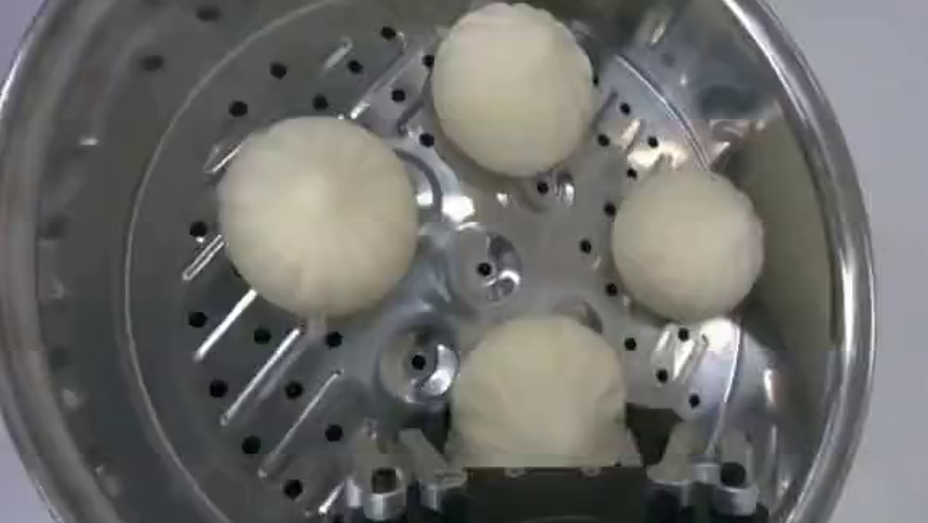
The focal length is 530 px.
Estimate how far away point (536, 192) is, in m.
0.254
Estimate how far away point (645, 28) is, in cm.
25.7
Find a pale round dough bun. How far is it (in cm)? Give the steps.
Position in the image: (513, 71)
Edges: (449, 34), (579, 143)
Size in the image = √((579 − 449)² + (143 − 34)²) = 170 px
True size ≈ 7.0 cm
Depth = focal length × true size ÷ size in the image = 530 × 7.0 ÷ 170 = 21.8 cm
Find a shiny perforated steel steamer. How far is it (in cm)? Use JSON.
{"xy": [187, 398], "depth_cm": 19.2}
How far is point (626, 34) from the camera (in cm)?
26.6
